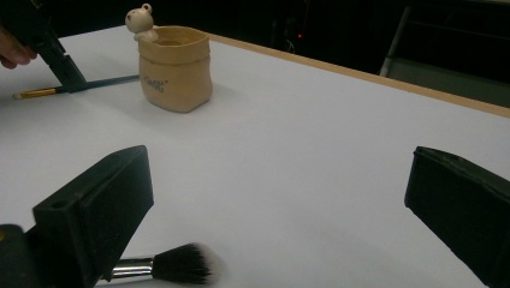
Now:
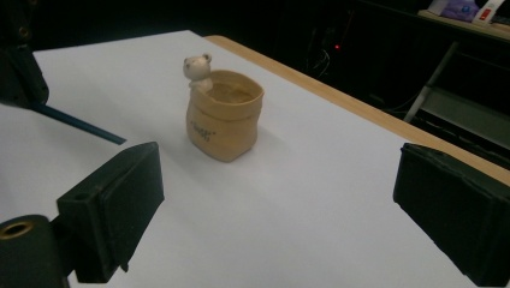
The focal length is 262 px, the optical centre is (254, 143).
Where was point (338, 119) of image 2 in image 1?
[294, 71]
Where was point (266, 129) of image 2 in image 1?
[224, 85]
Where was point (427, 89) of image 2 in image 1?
[389, 60]
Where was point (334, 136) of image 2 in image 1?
[291, 83]
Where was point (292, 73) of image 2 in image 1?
[250, 46]
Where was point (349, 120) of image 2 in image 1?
[304, 71]
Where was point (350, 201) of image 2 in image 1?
[308, 127]
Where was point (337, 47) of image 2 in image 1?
[300, 36]
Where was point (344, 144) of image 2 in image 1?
[300, 88]
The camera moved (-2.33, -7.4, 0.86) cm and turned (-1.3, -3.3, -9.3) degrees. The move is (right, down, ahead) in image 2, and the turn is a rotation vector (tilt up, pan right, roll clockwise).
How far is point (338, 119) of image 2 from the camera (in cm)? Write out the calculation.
Match in image 1: (294, 71)
Lens distortion: small
Corrected for the turn = (294, 71) rotated by (1.3, 3.3, 9.3) degrees = (322, 72)
Parallax in y = 72 - 119 = -47 px
Pixels from centre = 72 - 143 = -71 px
Depth = (focal length * move down - pixels from centre * move ahead) / parallax = (262 * (-7.4) - (-71) * 0.86) / (-47) = (-1938.8 - (-61.06)) / (-47) = -1877.74 / (-47) = 40.0 cm
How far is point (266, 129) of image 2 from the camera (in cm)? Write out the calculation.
Match in image 1: (224, 85)
Lens distortion: small
Corrected for the turn = (224, 85) rotated by (1.3, 3.3, 9.3) degrees = (249, 76)
Parallax in y = 76 - 129 = -53 px
Pixels from centre = 76 - 143 = -67 px
Depth = (focal length * move down - pixels from centre * move ahead) / parallax = (262 * (-7.4) - (-67) * 0.86) / (-53) = (-1938.8 - (-57.62)) / (-53) = -1881.18 / (-53) = 35.5 cm
